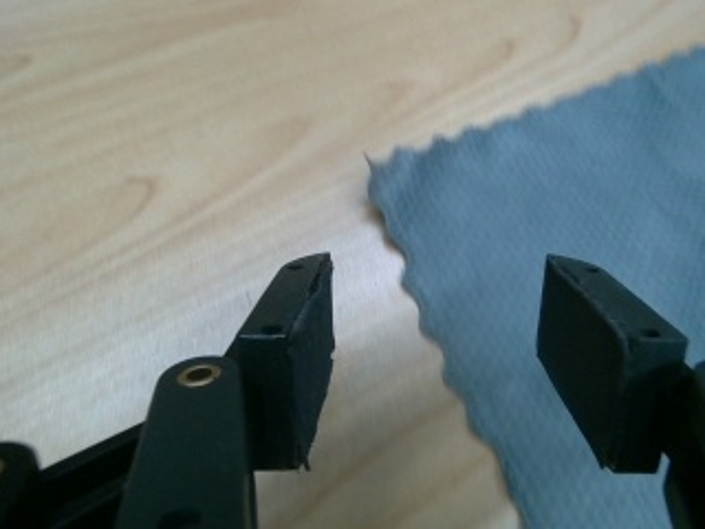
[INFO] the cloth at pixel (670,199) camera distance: 14.4cm.
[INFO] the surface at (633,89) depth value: 16.4cm.
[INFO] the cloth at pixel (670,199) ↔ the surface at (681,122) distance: 3.5cm.
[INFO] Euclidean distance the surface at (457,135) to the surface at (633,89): 7.2cm.
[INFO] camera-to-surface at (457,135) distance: 15.2cm.
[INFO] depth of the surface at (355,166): 14.5cm.
